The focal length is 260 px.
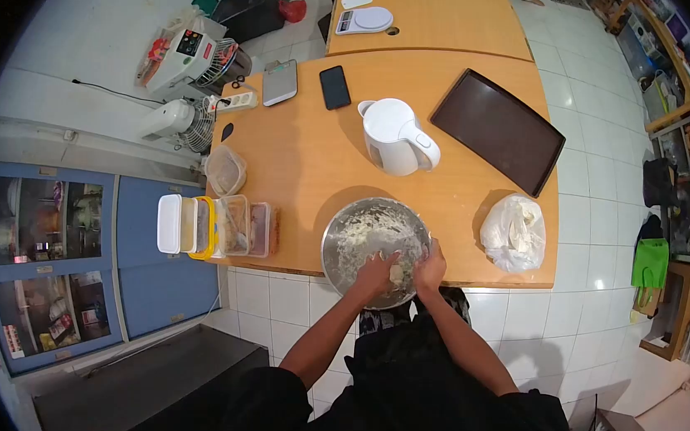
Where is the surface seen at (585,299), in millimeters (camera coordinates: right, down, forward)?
(1485, 476, 976)

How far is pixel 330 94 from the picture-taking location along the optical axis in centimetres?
74.2

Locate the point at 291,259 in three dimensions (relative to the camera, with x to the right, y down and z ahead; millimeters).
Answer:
(-161, 132, 751)

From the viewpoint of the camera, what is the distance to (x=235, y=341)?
5.396 ft

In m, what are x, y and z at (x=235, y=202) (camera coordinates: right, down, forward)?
(-0.323, -0.043, 0.705)

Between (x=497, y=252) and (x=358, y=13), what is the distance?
2.994ft

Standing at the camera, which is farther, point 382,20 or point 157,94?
point 157,94

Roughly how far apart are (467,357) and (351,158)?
587mm

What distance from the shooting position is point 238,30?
5.164ft

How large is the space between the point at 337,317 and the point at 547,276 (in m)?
0.598

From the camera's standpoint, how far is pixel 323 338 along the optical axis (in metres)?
0.433

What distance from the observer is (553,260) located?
21.06 inches

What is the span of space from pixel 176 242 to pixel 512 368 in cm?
179.5

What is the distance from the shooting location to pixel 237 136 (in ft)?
2.747

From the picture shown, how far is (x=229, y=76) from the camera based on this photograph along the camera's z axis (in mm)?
1299

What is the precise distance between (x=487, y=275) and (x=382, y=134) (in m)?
0.453

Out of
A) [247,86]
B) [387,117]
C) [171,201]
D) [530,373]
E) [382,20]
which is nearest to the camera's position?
[387,117]

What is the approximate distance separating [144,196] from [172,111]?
2.232 feet

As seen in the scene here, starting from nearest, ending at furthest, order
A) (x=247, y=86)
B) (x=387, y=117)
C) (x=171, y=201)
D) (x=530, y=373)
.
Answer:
(x=387, y=117) → (x=171, y=201) → (x=247, y=86) → (x=530, y=373)

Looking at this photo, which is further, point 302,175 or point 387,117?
point 302,175

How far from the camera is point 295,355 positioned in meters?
0.408

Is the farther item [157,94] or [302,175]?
[157,94]

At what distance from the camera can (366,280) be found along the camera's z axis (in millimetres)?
535
